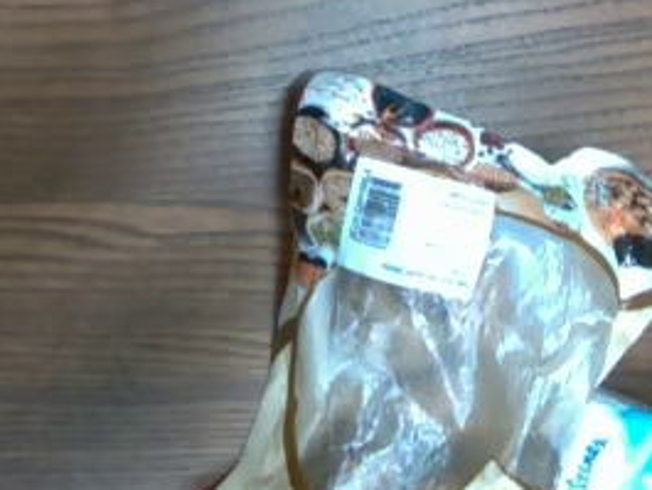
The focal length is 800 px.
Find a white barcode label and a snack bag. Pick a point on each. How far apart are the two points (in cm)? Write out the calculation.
White barcode label: at (419, 215), depth ~ 27.1 cm
Snack bag: at (490, 264), depth ~ 27.2 cm
Difference across the image ~ 3.0 cm
Depth difference = 27.2 - 27.1 = 0.1 cm
Distance = sqrt(difference across the image**2 + depth difference**2) = sqrt(3.0**2 + 0.1**2) = 3.0 cm
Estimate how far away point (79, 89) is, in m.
0.303
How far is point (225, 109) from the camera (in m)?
0.309
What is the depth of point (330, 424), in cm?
29.3
